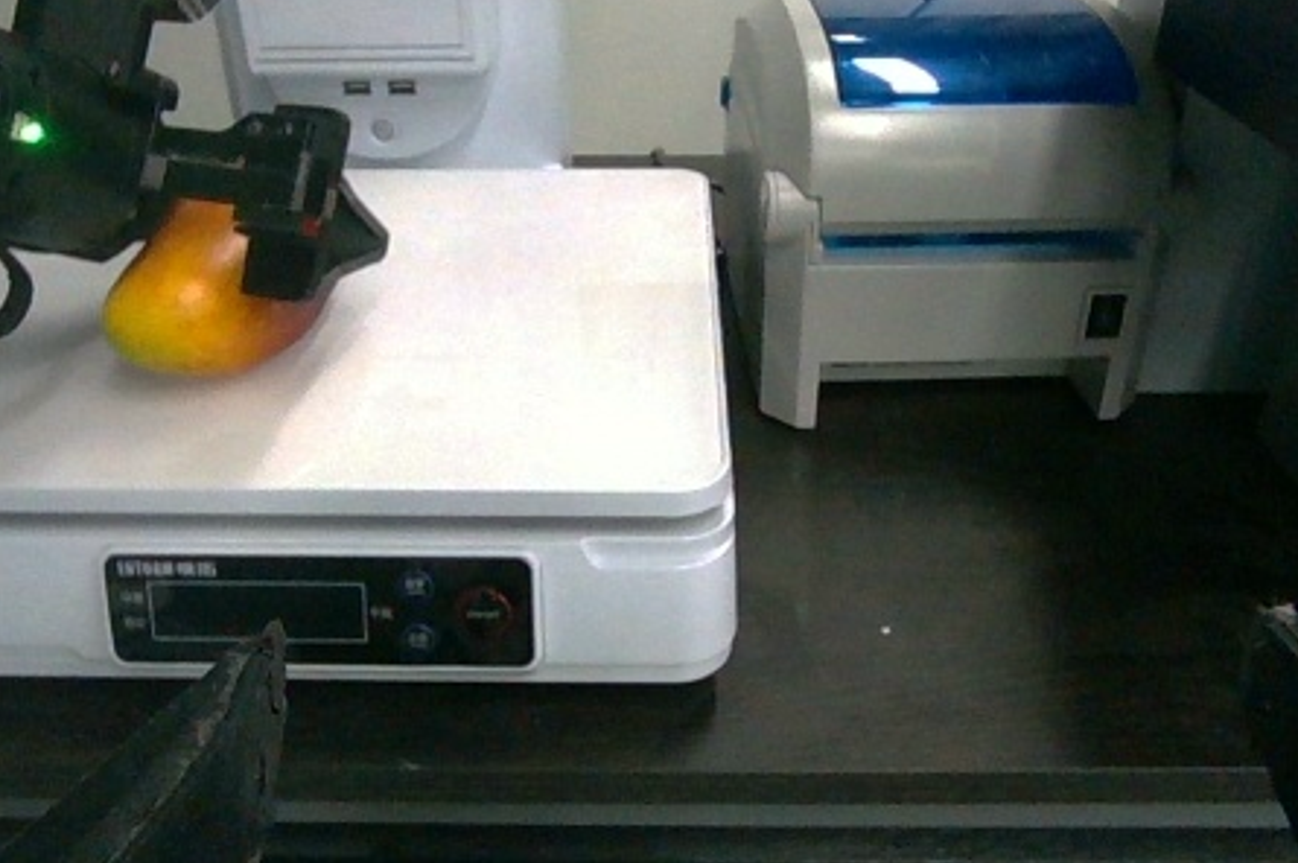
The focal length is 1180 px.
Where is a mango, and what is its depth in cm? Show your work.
Pixel: (176, 313)
Endpoints: (143, 249), (260, 362)
Apparent size = √((260 - 143)² + (362 - 249)²) = 163 px
Physical size ≈ 5.2 cm
Distance from the camera = focal length · physical size / apparent size = 1180 · 5.2 / 163 = 37.6 cm
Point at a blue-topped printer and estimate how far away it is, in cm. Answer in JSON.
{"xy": [949, 153], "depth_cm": 47.5}
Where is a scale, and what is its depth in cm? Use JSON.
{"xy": [281, 497], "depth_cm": 34.9}
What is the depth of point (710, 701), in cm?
39.7
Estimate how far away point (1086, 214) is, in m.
0.49
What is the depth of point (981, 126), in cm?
47.4
